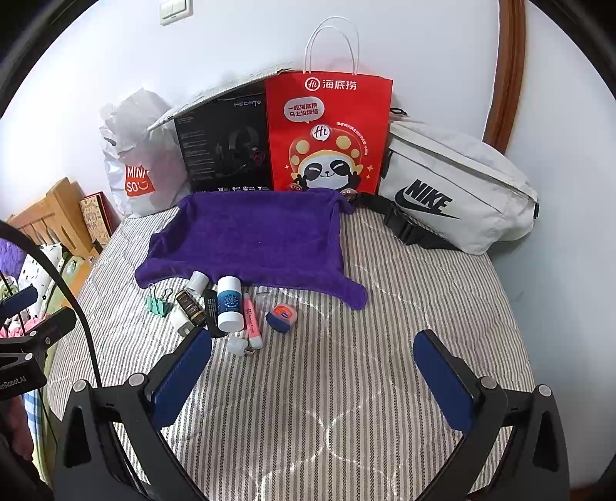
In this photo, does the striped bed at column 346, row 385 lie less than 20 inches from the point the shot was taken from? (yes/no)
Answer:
yes
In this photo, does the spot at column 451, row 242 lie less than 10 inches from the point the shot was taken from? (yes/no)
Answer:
no
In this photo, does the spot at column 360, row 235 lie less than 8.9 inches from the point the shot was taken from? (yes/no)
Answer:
no
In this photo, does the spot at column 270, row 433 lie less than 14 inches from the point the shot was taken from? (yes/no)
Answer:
yes
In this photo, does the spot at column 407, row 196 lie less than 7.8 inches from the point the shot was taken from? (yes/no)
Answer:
no
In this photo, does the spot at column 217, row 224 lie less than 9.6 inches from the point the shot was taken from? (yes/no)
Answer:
no
